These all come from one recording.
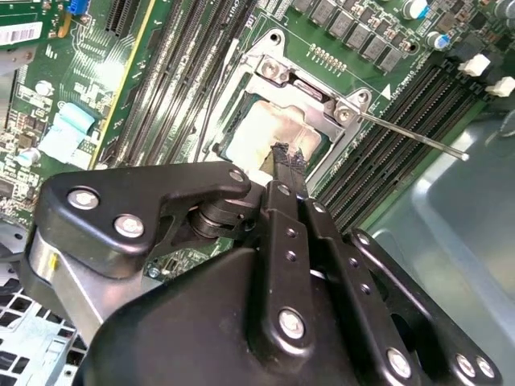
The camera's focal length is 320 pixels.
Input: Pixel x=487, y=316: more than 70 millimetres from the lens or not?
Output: Yep.
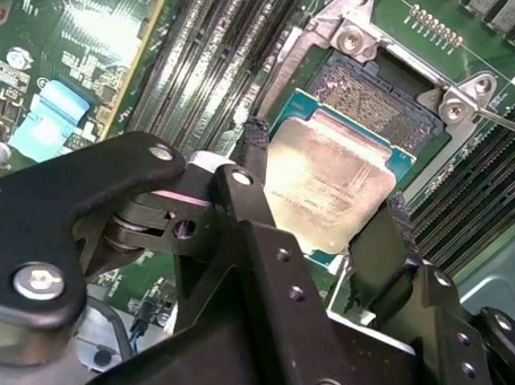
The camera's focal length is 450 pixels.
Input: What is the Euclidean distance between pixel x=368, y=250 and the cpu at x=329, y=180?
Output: 26 millimetres.
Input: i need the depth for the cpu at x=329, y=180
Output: 143 millimetres.
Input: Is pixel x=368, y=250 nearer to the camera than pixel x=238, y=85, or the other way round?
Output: Pixel x=368, y=250.
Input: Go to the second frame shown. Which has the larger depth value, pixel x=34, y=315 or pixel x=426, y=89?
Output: Pixel x=426, y=89.
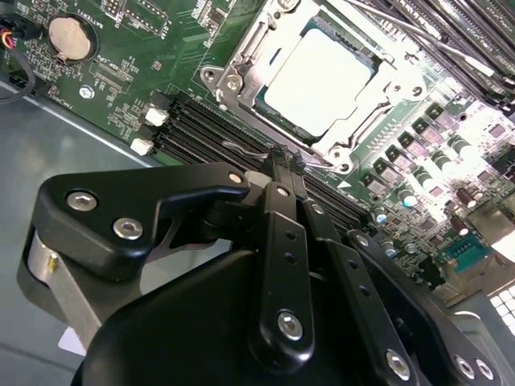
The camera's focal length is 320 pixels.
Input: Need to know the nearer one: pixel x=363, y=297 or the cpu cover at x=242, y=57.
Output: Pixel x=363, y=297.
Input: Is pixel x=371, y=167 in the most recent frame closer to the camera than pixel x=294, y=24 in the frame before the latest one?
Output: Nope.
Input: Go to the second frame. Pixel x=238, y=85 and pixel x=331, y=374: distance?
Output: 123 millimetres.
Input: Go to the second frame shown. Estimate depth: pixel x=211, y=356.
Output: 66 millimetres.
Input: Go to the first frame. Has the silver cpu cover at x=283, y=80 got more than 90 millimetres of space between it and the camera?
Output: Yep.
